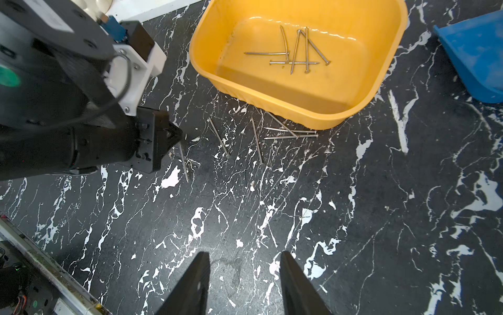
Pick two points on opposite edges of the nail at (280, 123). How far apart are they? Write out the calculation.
Actual size ≈ 6.2 cm
Edges: (266, 111), (297, 137)
Size in the image = √((297 - 266)² + (137 - 111)²) = 40 px
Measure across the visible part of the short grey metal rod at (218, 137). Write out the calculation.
Actual size ≈ 7.3 cm
Edges: (209, 117), (228, 156)
Size in the image = √((228 - 209)² + (156 - 117)²) = 43 px
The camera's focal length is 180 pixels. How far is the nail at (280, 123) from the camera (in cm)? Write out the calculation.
Distance = focal length · actual size / size in the image = 180 · 6.2 / 40 = 27.9 cm
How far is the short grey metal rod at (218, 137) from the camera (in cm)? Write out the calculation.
Distance = focal length · actual size / size in the image = 180 · 7.3 / 43 = 30.6 cm
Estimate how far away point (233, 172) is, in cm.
27.1
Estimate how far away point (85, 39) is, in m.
0.117
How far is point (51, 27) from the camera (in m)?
0.103
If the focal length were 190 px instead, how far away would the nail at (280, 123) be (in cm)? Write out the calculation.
Distance = focal length · actual size / size in the image = 190 · 6.2 / 40 = 29.4 cm
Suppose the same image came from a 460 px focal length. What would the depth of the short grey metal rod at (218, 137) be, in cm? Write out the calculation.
Distance = focal length · actual size / size in the image = 460 · 7.3 / 43 = 78.1 cm
